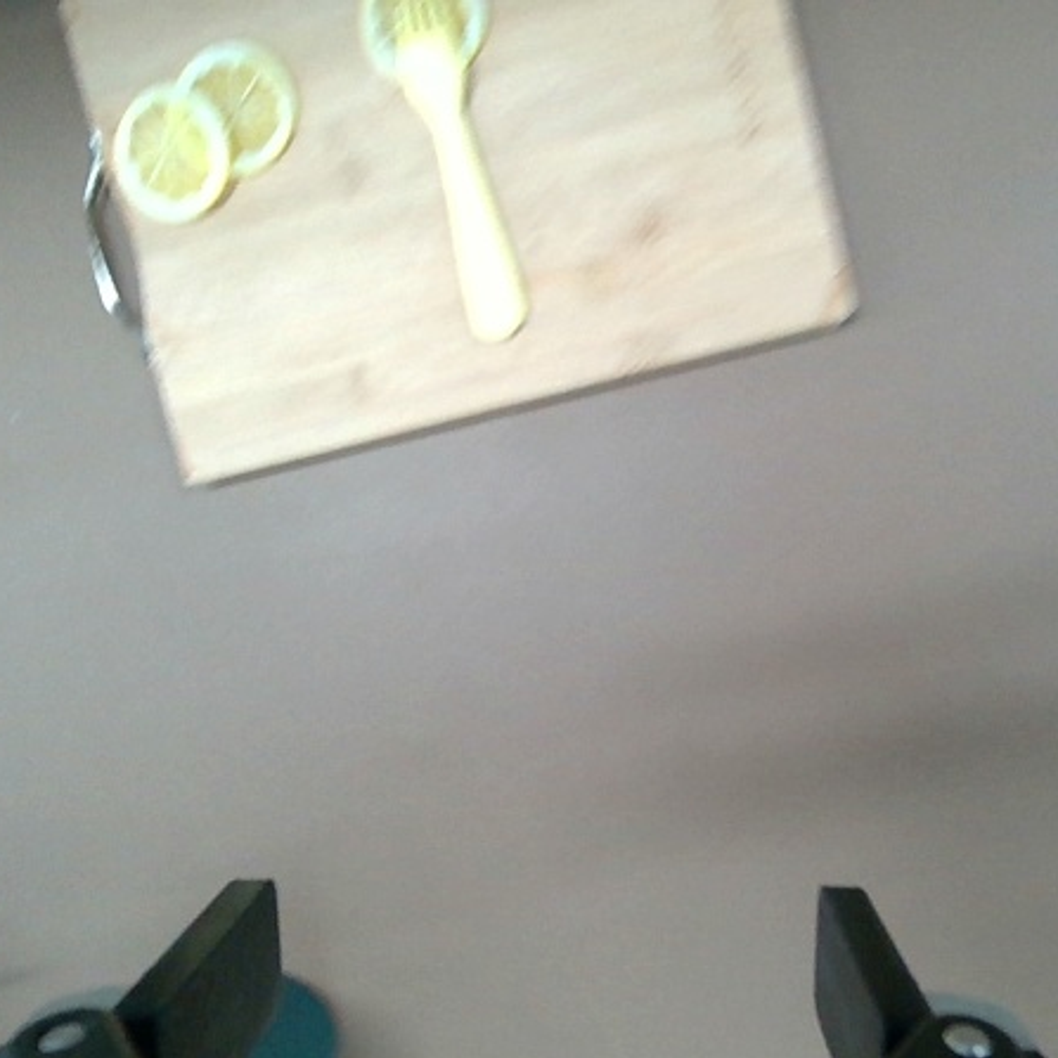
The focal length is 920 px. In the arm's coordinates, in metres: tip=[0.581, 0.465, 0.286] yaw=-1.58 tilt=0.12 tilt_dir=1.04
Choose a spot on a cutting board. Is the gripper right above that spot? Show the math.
Cutting board: at (647, 128)
Where the gripper would land: (655, 657)
Error right in the picture ≈ 0.000 m
Error up in the picture ≈ 0.254 m
Picture right, in the arm's axes = (cos(yaw), sin(yaw)) = (cos(-1.58), sin(-1.58)) = (-0.009, -1.000)
Picture up, in the arm's axes = (-sin(yaw), cos(yaw)) = (1.000, -0.009)
Move = error right * picture right + error up * picture up = 0.000 * (-0.009, -1.000) + 0.254 * (1.000, -0.009) = (0.254, -0.002) m
Goal = tip + move = (0.581, 0.465) + (0.254, -0.002) = (0.835, 0.463) m
Length of the move = sqrt(0.254^2 + (-0.002)^2) = 0.254 m
Lined up (within 0.02 m)? 0.254 >= 0.02, so no
